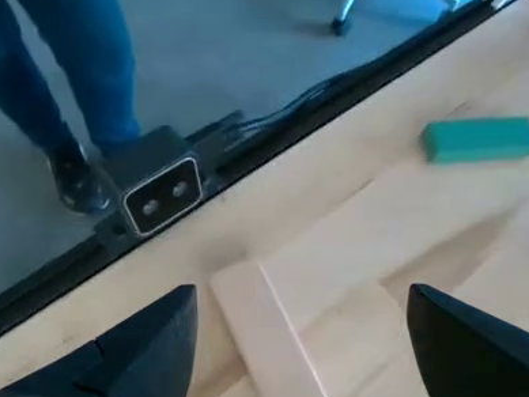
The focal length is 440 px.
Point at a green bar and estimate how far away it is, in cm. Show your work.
Pixel: (480, 139)
Endpoints: (479, 119), (482, 161)
Span in pixels = √((482 − 479)² + (161 − 119)²) = 42 px
Actual span ≈ 2.8 cm
Distance from the camera = focal length × actual span ÷ span in pixels = 440 × 2.8 ÷ 42 = 29.3 cm
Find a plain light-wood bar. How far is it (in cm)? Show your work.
Pixel: (284, 362)
Endpoints: (255, 388), (310, 361)
Span in pixels = √((310 − 255)² + (388 − 361)²) = 61 px
Actual span ≈ 3.1 cm
Distance from the camera = focal length × actual span ÷ span in pixels = 440 × 3.1 ÷ 61 = 22.4 cm
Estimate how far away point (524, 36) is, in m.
0.348
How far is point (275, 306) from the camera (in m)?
0.234
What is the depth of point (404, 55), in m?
0.330
